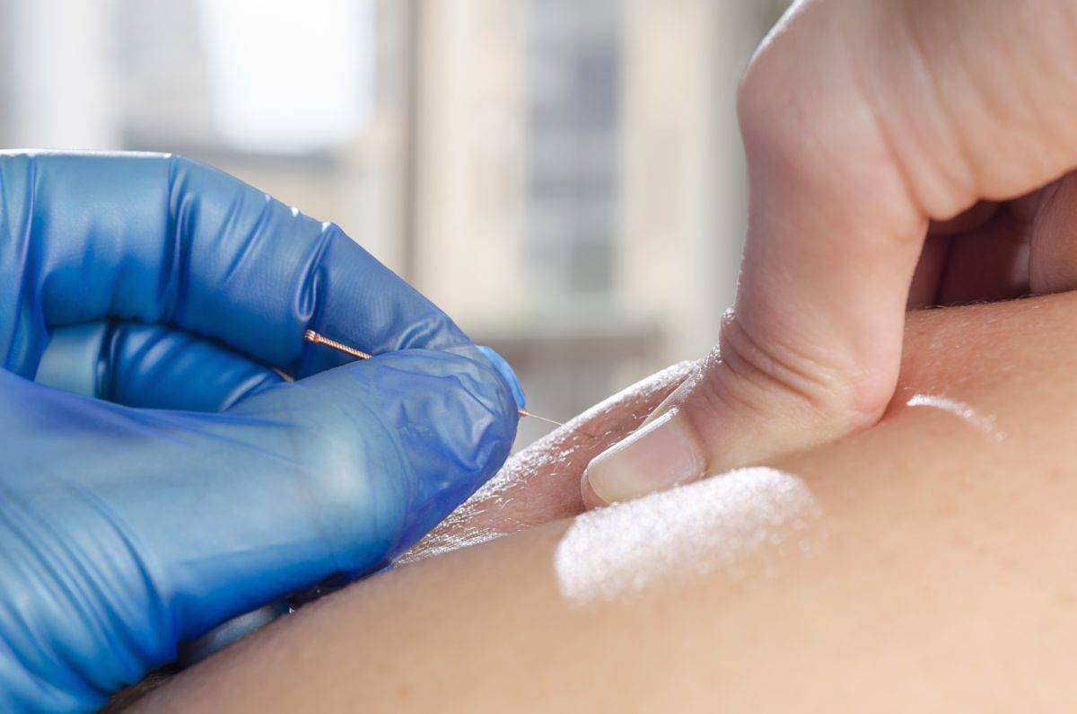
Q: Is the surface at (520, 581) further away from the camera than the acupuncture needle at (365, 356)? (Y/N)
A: N.
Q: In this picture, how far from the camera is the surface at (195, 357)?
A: It's about 18.7 cm away.
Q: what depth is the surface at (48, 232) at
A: 17.6 cm from the camera.
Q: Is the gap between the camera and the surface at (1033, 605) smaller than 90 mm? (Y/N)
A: N.
